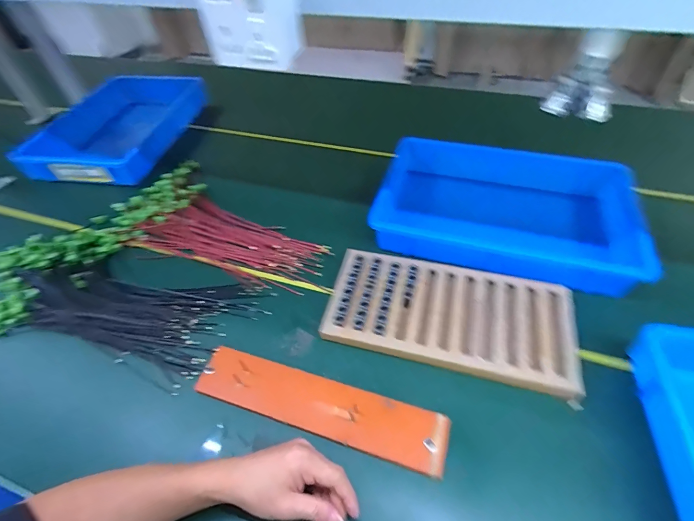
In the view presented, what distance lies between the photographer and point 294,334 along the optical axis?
541 mm

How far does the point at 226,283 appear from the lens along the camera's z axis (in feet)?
2.020

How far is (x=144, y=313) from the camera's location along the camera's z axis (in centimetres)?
56.6

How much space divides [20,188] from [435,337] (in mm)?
907

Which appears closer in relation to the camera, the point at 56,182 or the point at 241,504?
the point at 241,504

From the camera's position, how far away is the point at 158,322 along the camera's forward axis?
56.0cm

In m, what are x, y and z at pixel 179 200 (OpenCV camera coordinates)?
(-0.341, -0.122, 0.726)

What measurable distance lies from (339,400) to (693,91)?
258.5cm

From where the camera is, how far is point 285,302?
593 mm

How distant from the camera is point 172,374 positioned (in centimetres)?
51.2

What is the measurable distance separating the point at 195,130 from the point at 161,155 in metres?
0.116

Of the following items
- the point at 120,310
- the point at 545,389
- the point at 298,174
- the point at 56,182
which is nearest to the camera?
the point at 545,389

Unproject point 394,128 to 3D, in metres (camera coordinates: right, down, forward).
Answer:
(0.169, -0.474, 1.285)

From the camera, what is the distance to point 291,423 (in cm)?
47.2

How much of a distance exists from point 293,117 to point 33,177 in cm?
70.2

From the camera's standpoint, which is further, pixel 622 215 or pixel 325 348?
pixel 622 215

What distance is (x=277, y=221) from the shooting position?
0.725 metres

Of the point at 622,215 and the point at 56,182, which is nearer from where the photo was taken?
the point at 622,215

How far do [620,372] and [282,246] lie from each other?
557 millimetres

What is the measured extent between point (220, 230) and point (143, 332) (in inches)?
8.81

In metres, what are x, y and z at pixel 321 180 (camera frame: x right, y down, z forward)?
(-0.075, -0.234, 1.049)

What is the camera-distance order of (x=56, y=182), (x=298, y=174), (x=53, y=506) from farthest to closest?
(x=298, y=174), (x=56, y=182), (x=53, y=506)

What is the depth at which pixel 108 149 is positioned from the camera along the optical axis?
2.802ft
